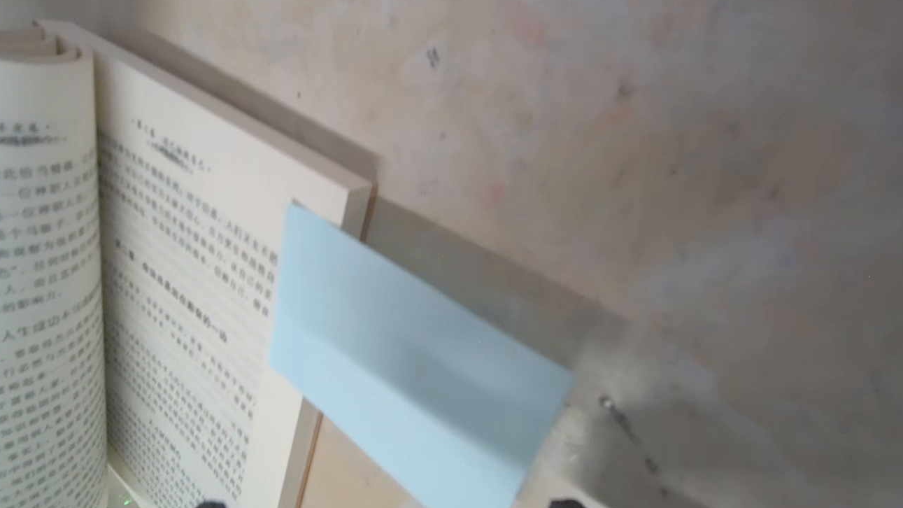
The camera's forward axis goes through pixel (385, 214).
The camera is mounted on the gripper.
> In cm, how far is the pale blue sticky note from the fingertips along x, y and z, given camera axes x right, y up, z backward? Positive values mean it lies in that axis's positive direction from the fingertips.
(0.7, 1.5, -1.8)
